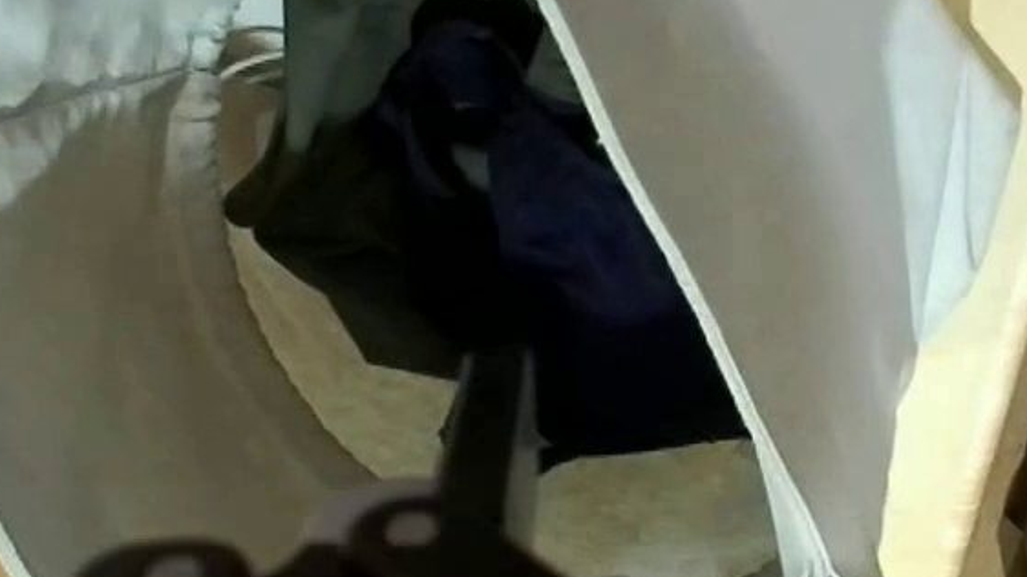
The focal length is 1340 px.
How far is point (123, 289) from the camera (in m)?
0.570
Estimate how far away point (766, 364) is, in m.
0.397
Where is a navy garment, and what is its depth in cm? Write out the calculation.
Pixel: (536, 256)
Endpoints: (412, 46), (631, 451)
Size in pixels = sqrt((631 - 412)^2 + (451 - 46)^2) = 460 px
Real size: about 24.2 cm
Distance = focal length * real size / size in pixels = 1340 * 24.2 / 460 = 70.5 cm
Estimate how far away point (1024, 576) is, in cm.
136.6
